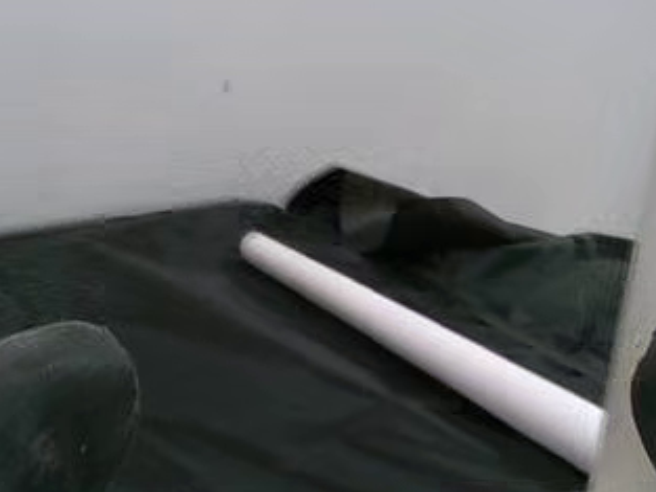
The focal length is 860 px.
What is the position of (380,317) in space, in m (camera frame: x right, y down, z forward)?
(0.036, 0.049, 0.566)

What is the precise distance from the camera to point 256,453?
422 millimetres

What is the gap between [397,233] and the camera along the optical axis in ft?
2.50

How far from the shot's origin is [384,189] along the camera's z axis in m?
0.77

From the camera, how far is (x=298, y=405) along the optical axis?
481mm

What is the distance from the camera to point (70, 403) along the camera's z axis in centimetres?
7.7

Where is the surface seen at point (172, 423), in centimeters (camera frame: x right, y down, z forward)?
(-8.0, 9.3, 43.0)

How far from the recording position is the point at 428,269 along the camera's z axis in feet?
2.47

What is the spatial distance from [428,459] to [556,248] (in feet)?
1.08

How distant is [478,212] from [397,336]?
229 mm

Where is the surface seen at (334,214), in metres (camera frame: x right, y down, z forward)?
(0.006, -0.027, 0.800)

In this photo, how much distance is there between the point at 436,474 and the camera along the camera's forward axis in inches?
17.37

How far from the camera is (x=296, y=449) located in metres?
0.43

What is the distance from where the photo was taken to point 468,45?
84.0 cm
